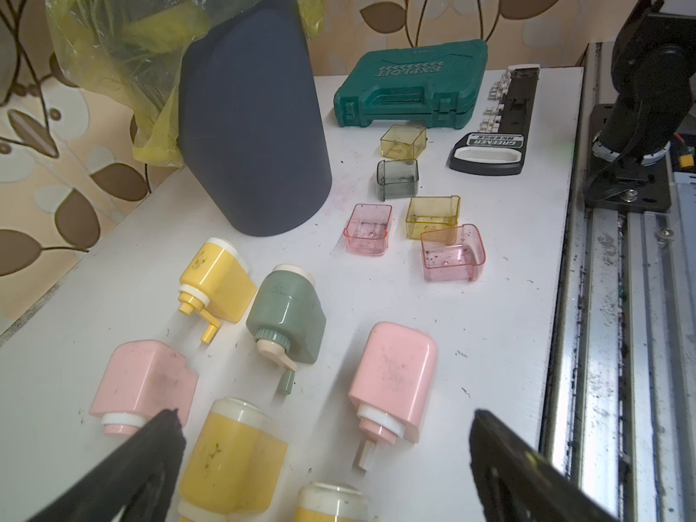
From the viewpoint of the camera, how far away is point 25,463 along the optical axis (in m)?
0.294

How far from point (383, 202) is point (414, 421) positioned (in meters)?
0.294

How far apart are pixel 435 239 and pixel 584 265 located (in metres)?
0.149

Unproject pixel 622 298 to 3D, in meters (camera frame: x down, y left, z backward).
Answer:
(0.034, -0.263, -0.303)

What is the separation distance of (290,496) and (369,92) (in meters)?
0.558

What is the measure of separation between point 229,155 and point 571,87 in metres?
0.558

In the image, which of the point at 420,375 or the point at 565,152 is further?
the point at 565,152

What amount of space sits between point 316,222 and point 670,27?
390 millimetres

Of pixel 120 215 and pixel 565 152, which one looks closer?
pixel 565 152

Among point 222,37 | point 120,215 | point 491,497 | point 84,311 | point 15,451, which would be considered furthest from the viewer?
point 120,215

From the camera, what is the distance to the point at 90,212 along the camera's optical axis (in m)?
0.514

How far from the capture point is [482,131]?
469mm

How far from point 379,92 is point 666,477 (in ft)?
1.823

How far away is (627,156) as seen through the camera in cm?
37.1

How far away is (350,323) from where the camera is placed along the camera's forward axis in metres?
0.328

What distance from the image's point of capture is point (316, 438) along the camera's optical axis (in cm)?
26.6

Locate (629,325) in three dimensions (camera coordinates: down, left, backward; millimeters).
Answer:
(54, -251, -282)

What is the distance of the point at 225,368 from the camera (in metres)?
0.321

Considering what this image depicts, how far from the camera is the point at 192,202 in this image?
52.9 centimetres

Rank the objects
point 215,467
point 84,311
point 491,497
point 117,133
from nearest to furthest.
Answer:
point 491,497 < point 215,467 < point 84,311 < point 117,133

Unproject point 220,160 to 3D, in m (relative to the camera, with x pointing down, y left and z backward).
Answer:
(-0.109, 0.150, -0.327)

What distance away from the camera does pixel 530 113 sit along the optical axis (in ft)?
1.538
